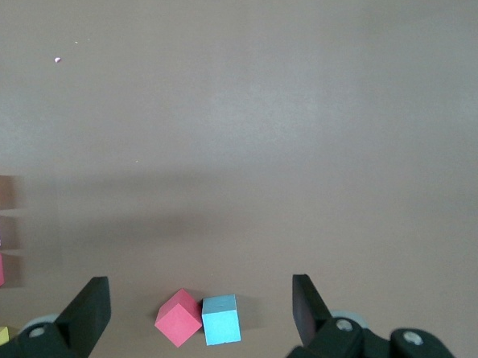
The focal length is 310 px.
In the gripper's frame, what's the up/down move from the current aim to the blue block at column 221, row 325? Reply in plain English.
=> Around 0.264 metres down, I think.
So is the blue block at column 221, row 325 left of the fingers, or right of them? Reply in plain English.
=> Looks like right.
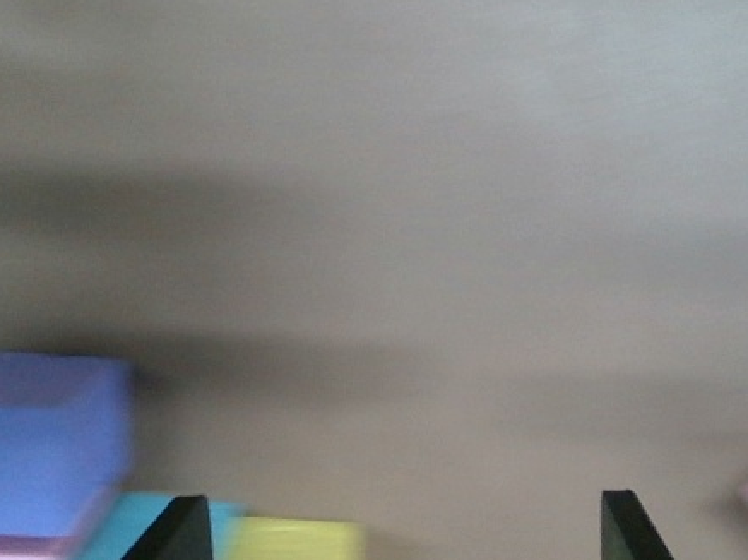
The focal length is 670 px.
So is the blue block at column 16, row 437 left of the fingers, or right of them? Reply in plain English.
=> Looks like left.
